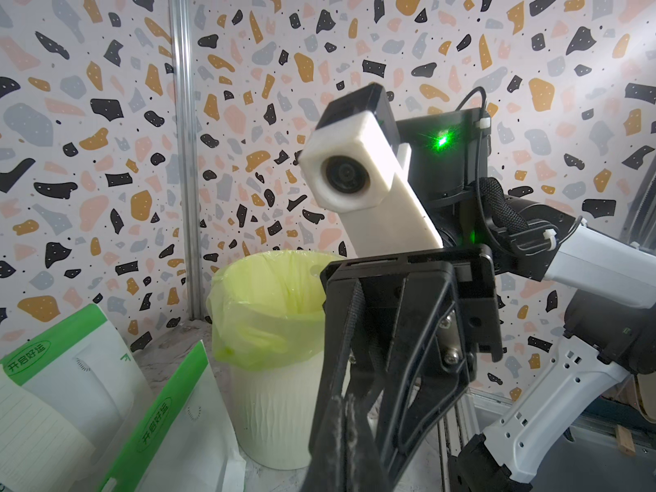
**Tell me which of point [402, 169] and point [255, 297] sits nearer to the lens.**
point [402, 169]

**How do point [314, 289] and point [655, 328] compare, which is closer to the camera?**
point [655, 328]

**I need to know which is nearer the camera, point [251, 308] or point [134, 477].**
point [134, 477]

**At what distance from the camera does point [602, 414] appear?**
61.8 centimeters

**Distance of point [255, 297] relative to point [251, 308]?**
20.3 centimeters

